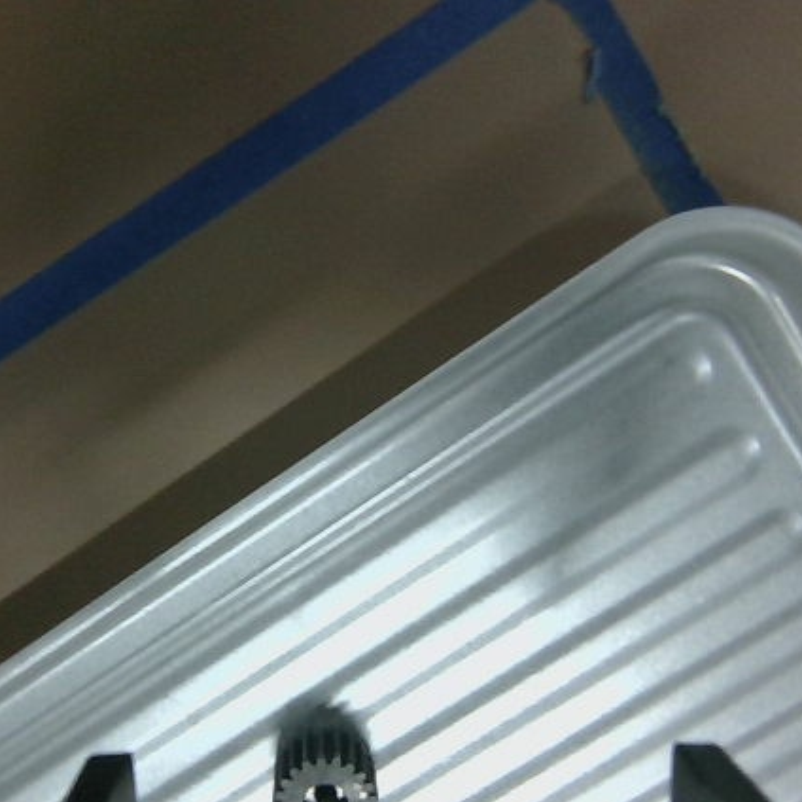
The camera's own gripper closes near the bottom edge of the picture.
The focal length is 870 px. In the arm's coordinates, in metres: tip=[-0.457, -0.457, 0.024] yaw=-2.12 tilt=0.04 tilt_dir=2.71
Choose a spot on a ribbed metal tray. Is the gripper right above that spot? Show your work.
Ribbed metal tray: pixel (634, 532)
Going straight down, the gripper lands at: (390, 713)
Error right in the picture ≈ 0.050 m
Error up in the picture ≈ 0.039 m
Picture right, in the arm's axes = (cos(yaw), sin(yaw)) = (cos(-2.12), sin(-2.12)) = (-0.522, -0.853)
Picture up, in the arm's axes = (-sin(yaw), cos(yaw)) = (0.853, -0.522)
Move = error right × picture right + error up × picture up = 0.050 × (-0.522, -0.853) + 0.039 × (0.853, -0.522) = (0.007, -0.063) m
Goal = tip + move = (-0.457, -0.457) + (0.007, -0.063) = (-0.450, -0.520) m
Distance to move = √(0.007² + (-0.063)²) = 0.063 m
Lined up (within 0.02 m)? 0.063 ≥ 0.02, so no
